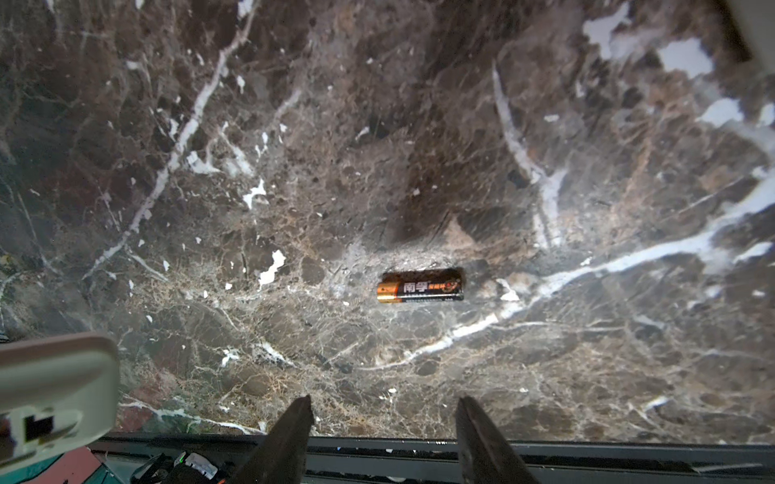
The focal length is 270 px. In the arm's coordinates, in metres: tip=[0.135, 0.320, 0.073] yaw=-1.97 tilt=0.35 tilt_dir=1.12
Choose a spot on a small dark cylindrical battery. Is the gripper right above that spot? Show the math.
Small dark cylindrical battery: at (424, 284)
Going straight down, the gripper lands at: (419, 302)
Error right in the image ≈ 0.003 m
Error up in the image ≈ 0.015 m
Image right, in the arm's axes = (cos(yaw), sin(yaw)) = (cos(-1.97), sin(-1.97)) = (-0.389, -0.921)
Image up, in the arm's axes = (-sin(yaw), cos(yaw)) = (0.921, -0.389)
Move = error right × image right + error up × image up = 0.003 × (-0.389, -0.921) + 0.015 × (0.921, -0.389) = (0.013, -0.009) m
Target = tip + move = (0.135, 0.320) + (0.013, -0.009) = (0.148, 0.311) m
Length of the move = √(0.013² + (-0.009)²) = 0.016 m
Lined up (within 0.02 m)? 0.016 < 0.02, so yes
